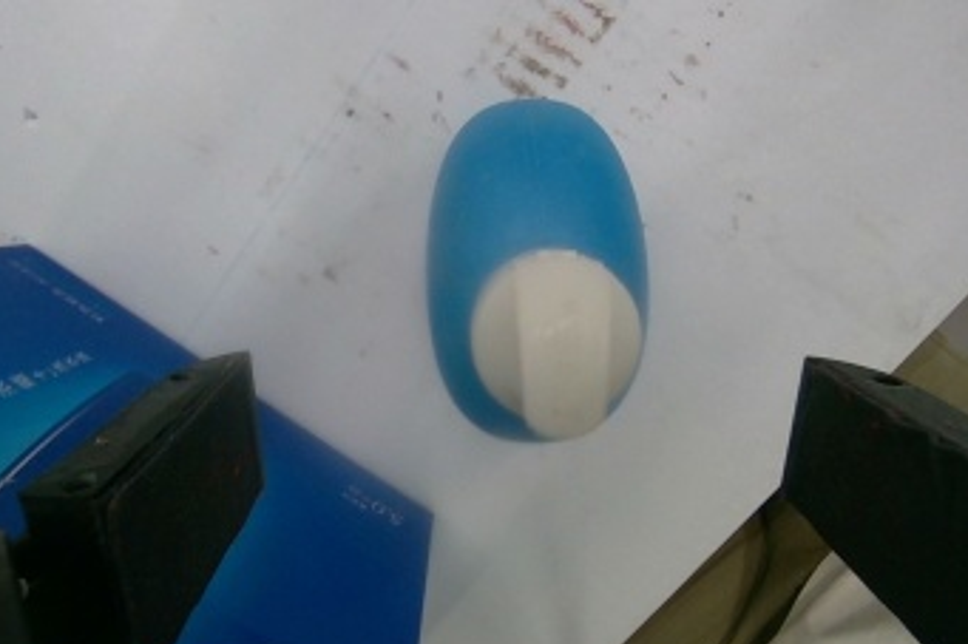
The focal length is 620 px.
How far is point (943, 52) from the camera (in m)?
0.283
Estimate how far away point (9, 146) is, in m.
0.291
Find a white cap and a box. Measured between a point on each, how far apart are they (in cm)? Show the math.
White cap: at (557, 330), depth: about 11.1 cm
Box: at (7, 358), depth: about 22.1 cm
Gap across the image: about 18.2 cm
Depth gap = 22.1 - 11.1 = 11.0 cm
Distance = sqrt(gap across the image^2 + depth gap^2) = sqrt(18.2^2 + 11.0^2) = 21.3 cm
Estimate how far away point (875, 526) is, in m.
0.079
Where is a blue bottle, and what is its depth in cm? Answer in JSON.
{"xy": [537, 259], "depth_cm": 11.9}
